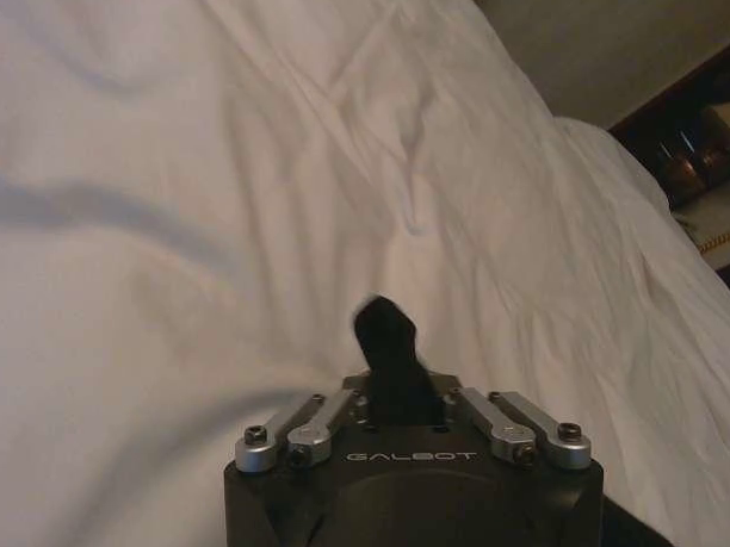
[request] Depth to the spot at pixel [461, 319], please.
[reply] About 306 mm.
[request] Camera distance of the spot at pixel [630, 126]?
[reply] About 3271 mm.
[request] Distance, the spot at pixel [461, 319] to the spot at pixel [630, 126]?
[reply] About 3631 mm.
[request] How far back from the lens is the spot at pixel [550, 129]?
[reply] About 1022 mm.
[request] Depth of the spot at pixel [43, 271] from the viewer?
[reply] About 147 mm.
